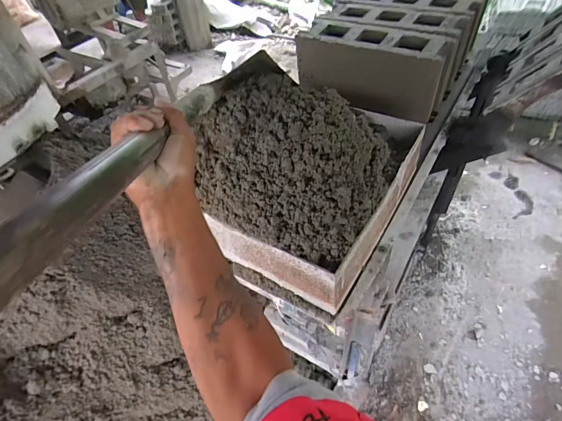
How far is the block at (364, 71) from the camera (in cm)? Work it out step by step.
Endpoints: (295, 42), (452, 68)
True size ~ 43.3 cm
Size in the image = sqrt((452 - 295)**2 + (68 - 42)**2) = 159 px
Focal length ~ 350 px
Depth = focal length * true size / size in the image = 350 * 43.3 / 159 = 95.3 cm
